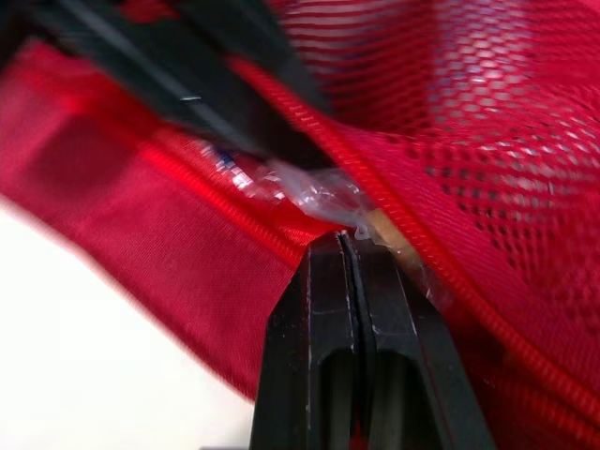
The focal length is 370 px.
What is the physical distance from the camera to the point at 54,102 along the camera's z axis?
12.6 centimetres

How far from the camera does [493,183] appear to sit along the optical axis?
0.297 ft

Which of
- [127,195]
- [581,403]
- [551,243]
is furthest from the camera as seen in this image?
[127,195]

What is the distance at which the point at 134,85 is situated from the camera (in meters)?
0.07

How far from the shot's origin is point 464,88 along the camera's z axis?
108mm

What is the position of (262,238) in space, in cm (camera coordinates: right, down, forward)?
(-1.2, 0.5, 10.6)

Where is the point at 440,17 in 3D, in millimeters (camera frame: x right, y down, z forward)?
(44, -66, 118)

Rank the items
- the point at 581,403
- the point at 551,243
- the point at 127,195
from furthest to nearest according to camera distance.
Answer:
the point at 127,195, the point at 551,243, the point at 581,403

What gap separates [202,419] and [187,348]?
1.9 centimetres

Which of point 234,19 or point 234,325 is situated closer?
point 234,19

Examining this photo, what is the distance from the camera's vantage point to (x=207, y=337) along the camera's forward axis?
0.322ft

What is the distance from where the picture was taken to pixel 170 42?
71 mm

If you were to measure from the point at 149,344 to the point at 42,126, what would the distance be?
8.6 cm

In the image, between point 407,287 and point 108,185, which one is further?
point 108,185

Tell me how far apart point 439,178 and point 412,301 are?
1.52 inches

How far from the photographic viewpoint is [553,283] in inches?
3.25

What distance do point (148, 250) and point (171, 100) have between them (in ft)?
0.17

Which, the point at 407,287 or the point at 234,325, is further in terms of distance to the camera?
the point at 234,325

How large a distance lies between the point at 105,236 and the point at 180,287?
3.0 cm

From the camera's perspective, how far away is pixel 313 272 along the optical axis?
71 mm

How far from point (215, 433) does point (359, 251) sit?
0.201 ft

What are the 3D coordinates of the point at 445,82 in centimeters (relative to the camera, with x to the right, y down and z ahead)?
(4.3, -4.2, 11.0)

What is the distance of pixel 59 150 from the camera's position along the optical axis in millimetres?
122
